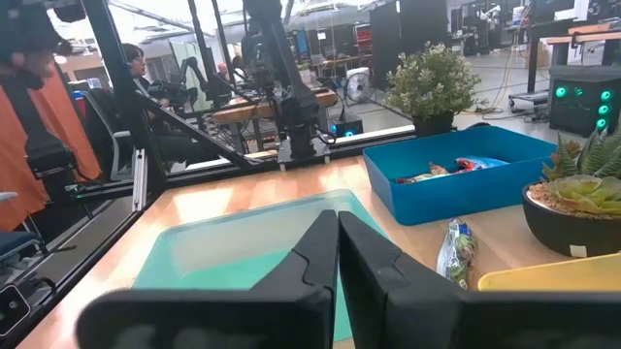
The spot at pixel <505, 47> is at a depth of 3.654 m.
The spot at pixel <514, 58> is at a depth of 3.619 m.
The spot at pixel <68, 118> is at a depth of 2.773 m.
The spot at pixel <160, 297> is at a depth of 0.033 m.
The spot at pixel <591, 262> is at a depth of 0.238 m.
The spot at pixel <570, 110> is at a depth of 2.779 m.
